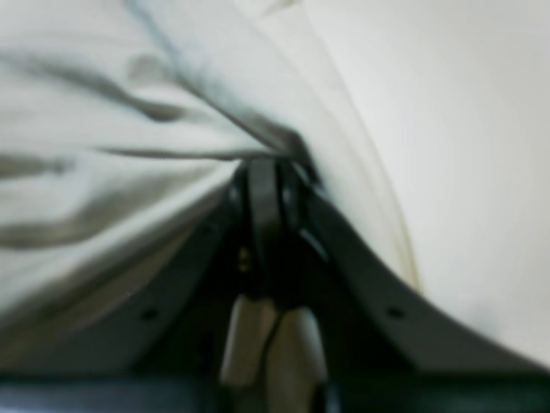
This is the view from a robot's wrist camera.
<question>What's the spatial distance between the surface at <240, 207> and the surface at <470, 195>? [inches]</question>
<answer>Estimated: 2.5 in.</answer>
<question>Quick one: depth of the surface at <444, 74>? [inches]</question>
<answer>Its depth is about 3.6 in.</answer>
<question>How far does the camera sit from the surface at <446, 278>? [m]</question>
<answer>Its depth is about 0.081 m.</answer>
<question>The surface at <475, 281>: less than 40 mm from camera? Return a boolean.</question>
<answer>false</answer>
